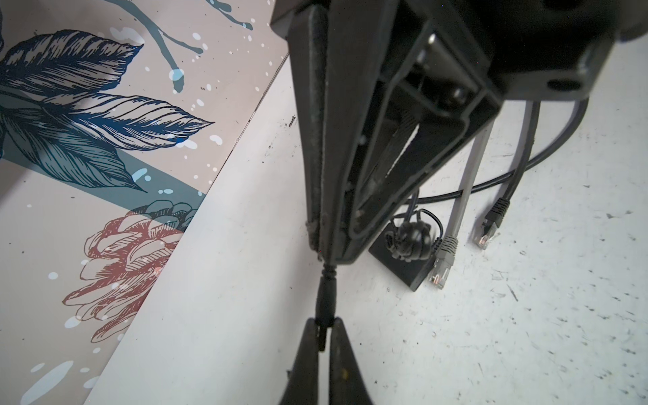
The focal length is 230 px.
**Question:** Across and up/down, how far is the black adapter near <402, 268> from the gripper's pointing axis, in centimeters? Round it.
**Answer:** Right 8 cm / down 6 cm.

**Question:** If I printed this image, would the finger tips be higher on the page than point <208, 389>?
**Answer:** Yes.

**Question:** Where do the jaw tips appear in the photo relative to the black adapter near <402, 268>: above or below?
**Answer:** Below.

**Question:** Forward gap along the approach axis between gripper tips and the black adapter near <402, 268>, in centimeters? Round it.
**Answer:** 10 cm.

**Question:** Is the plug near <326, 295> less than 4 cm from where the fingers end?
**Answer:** Yes.

